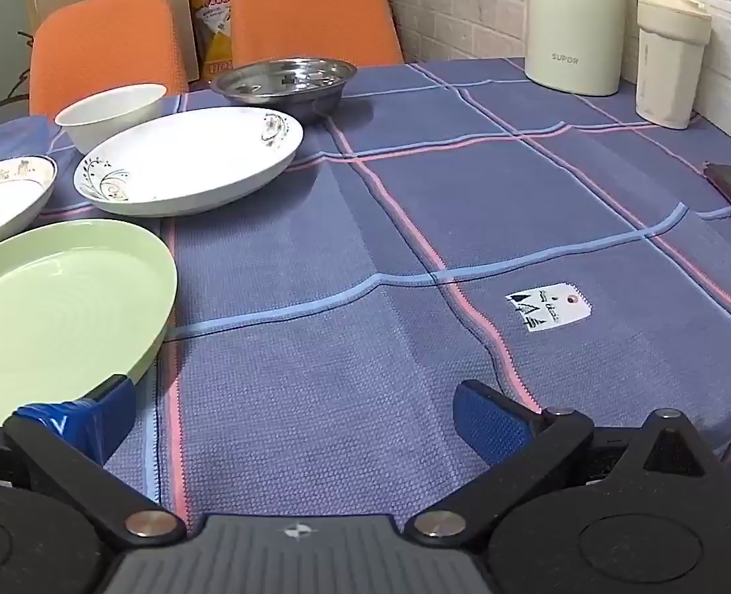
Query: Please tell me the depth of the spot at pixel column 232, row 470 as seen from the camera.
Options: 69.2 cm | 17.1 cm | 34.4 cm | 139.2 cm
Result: 17.1 cm
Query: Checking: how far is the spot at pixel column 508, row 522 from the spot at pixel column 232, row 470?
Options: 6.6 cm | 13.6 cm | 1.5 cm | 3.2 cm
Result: 13.6 cm
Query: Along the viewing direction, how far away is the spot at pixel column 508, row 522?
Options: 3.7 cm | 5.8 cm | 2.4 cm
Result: 5.8 cm
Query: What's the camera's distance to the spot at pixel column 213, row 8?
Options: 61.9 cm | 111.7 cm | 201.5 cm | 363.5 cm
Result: 111.7 cm
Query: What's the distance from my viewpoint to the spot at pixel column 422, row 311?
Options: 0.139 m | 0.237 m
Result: 0.237 m
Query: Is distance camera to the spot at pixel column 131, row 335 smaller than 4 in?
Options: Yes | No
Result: No
